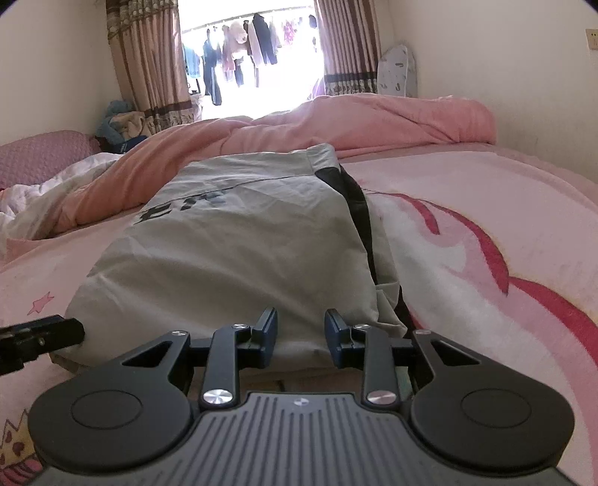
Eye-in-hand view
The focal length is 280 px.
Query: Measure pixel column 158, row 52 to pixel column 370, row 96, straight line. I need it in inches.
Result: That's roughly 87.3in.
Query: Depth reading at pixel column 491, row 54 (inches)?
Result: Maybe 37.0in.
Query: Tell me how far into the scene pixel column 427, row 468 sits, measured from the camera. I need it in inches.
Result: Roughly 1.3in.
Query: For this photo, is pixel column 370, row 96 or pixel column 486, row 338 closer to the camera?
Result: Pixel column 486, row 338 is in front.
